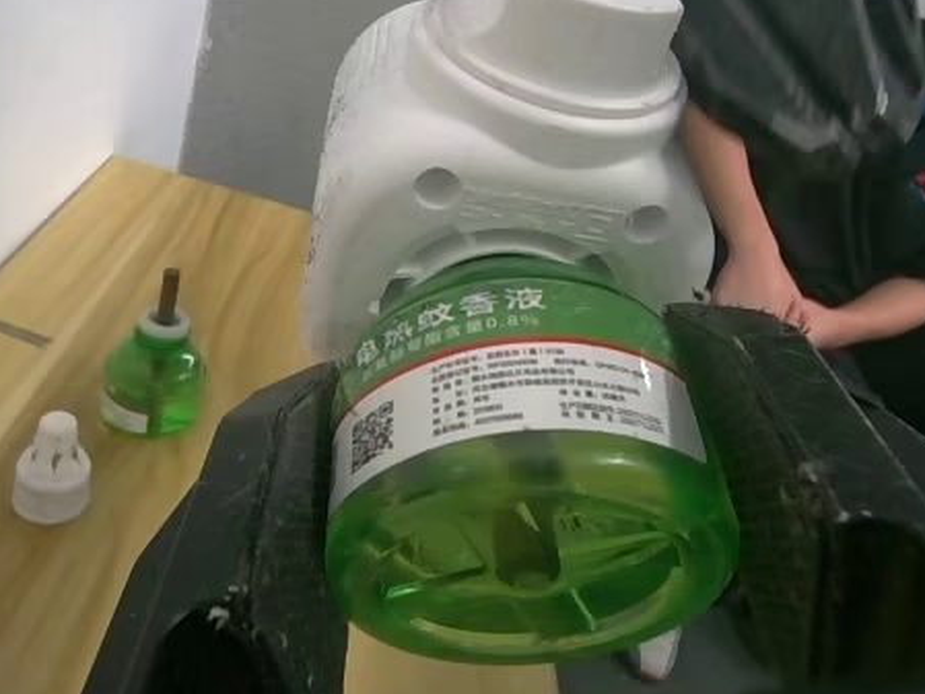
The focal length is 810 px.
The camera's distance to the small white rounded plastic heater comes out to 9.3 centimeters.
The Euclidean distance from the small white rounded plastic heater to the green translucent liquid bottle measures 3.9 centimeters.
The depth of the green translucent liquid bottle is 7.1 centimeters.
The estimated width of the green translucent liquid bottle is 3.8 centimeters.
